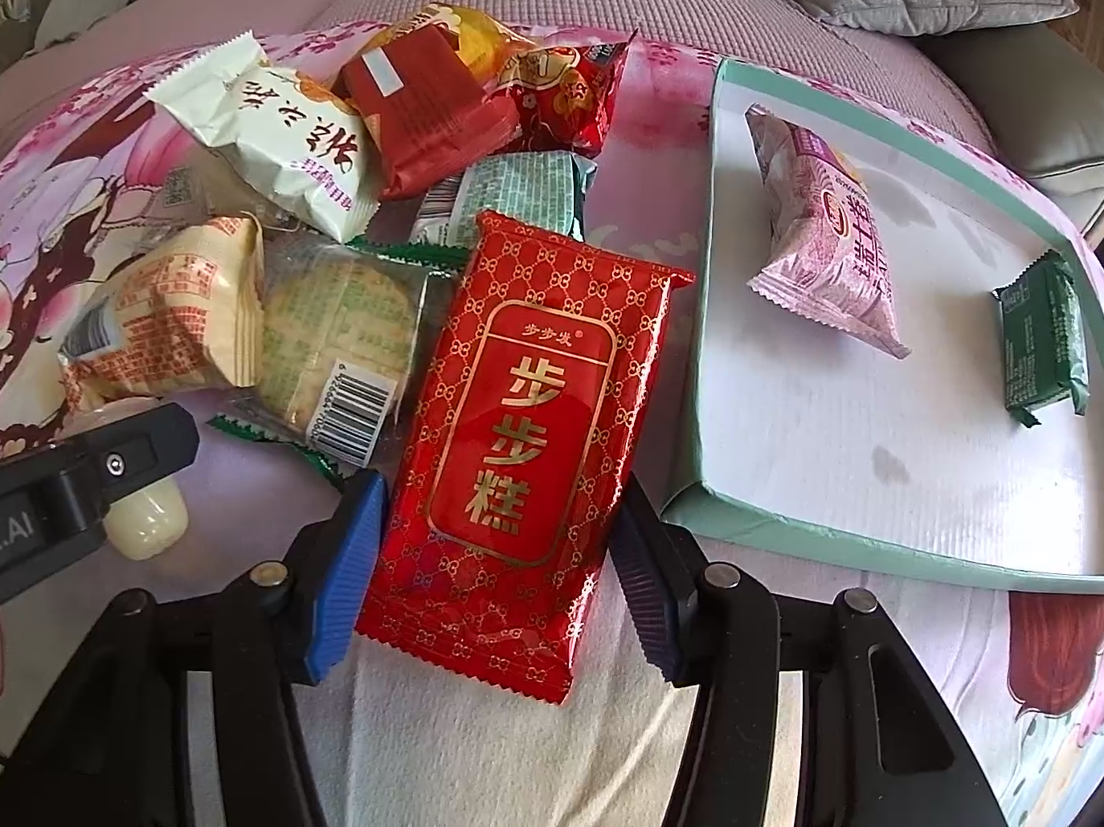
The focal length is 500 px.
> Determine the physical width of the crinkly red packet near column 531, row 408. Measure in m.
Best guess: 0.050 metres.
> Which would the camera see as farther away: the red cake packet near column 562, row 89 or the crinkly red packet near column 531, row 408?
The red cake packet, by depth.
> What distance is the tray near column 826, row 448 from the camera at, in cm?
Maybe 12.5 centimetres.
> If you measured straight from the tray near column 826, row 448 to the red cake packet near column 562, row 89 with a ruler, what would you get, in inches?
Somewhere around 5.9 inches.
